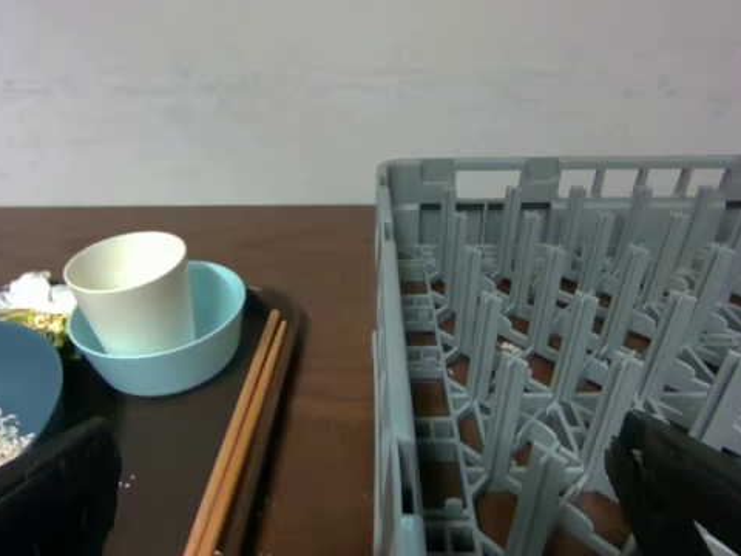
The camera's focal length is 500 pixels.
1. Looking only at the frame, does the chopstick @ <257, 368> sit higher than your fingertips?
Yes.
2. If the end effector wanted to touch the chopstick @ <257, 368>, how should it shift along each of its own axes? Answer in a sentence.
The TCP reaches the chopstick @ <257, 368> after a tool-frame translation of 7.2 centimetres left, 13.7 centimetres down and 22.5 centimetres forward.
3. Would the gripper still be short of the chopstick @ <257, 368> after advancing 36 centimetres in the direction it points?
no
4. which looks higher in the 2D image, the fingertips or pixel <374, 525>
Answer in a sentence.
In the 2D image, the fingertips appear higher than pixel <374, 525>.
